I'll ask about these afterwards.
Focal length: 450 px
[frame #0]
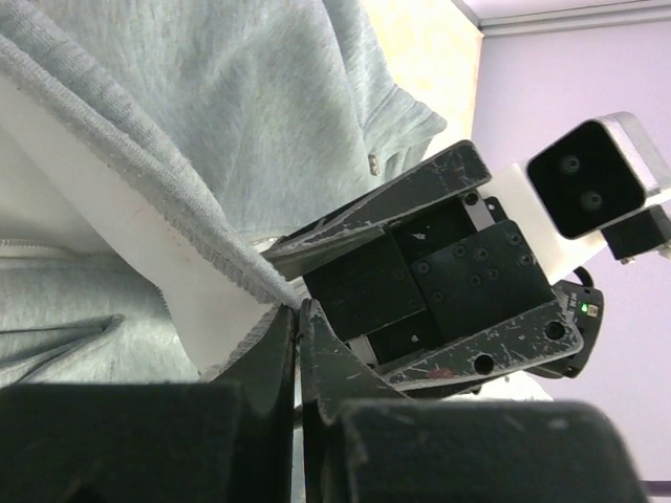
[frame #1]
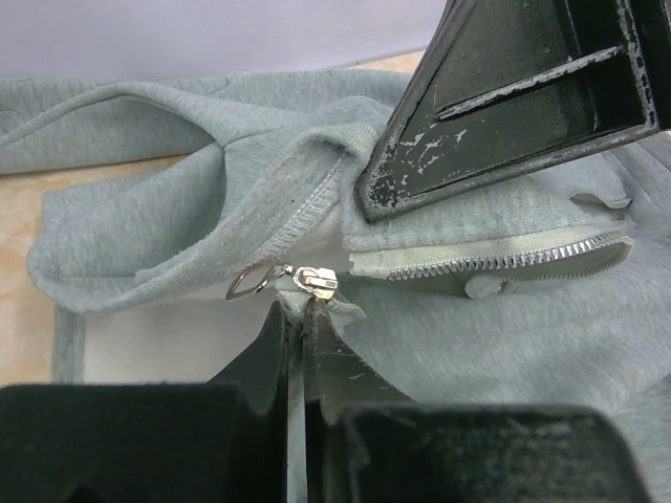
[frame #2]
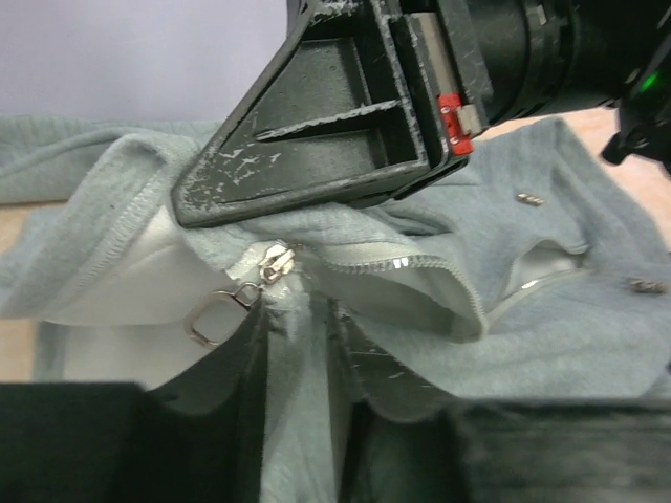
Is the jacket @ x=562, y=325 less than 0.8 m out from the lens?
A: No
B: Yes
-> B
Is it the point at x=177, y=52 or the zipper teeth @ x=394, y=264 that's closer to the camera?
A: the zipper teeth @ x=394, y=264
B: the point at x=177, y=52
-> A
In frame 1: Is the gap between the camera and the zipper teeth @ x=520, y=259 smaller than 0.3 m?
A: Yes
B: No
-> A
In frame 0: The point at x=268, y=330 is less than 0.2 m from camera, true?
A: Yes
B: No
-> A
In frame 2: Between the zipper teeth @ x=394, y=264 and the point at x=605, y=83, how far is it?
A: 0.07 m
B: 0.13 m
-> B
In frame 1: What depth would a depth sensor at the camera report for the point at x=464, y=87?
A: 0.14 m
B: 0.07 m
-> A
